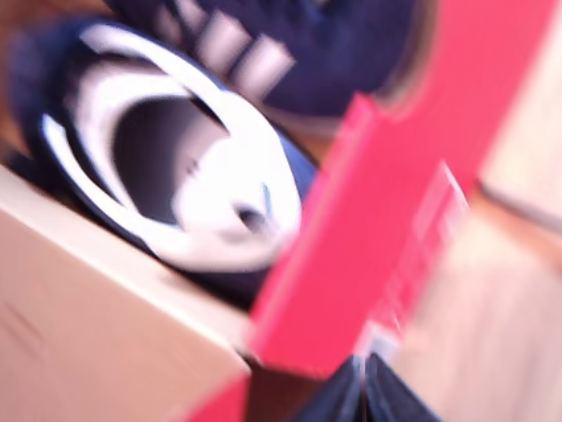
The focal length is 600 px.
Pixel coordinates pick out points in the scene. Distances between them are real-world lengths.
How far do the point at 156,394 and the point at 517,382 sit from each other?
14.5 cm

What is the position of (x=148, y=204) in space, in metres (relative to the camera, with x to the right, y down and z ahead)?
(-0.055, -0.003, 0.260)

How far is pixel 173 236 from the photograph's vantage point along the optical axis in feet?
0.80

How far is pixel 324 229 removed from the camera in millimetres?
176

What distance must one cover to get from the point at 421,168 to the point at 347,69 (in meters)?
0.08

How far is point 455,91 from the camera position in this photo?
8.46 inches

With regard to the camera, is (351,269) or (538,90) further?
(538,90)

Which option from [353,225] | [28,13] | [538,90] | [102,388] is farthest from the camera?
[28,13]

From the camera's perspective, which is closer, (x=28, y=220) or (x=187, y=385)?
(x=187, y=385)

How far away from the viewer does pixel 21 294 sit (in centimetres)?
24.9

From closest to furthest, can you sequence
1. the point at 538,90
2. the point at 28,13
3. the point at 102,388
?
the point at 102,388 < the point at 538,90 < the point at 28,13

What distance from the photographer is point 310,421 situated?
97 millimetres

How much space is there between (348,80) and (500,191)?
87mm

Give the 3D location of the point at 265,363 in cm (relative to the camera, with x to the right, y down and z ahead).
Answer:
(-0.5, 4.5, 17.7)

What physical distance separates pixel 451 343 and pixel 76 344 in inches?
6.04

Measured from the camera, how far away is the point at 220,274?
0.23m

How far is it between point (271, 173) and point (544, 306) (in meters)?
0.13

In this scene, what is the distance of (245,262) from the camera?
0.744ft

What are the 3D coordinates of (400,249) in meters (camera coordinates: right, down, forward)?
(0.046, 0.015, 0.229)

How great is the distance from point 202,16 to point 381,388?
237 millimetres

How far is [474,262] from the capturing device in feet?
0.87

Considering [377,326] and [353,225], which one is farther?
[377,326]

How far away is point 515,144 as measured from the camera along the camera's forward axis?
0.28m
